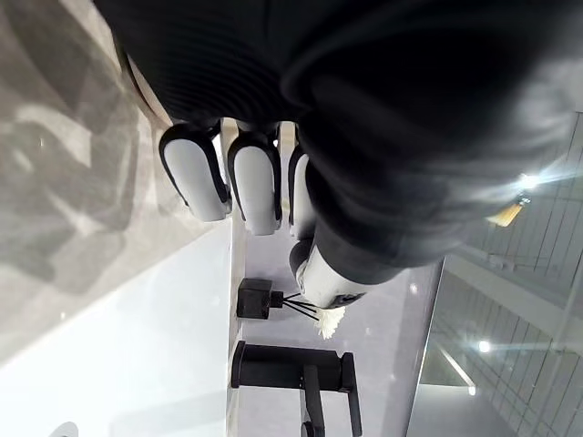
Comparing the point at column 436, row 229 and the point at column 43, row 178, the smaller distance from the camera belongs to the point at column 436, row 229.
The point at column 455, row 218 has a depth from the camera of 3 in.
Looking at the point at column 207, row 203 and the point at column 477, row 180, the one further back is the point at column 207, row 203.
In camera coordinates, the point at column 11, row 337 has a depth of 5 in.
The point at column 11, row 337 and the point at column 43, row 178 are 3 in apart.
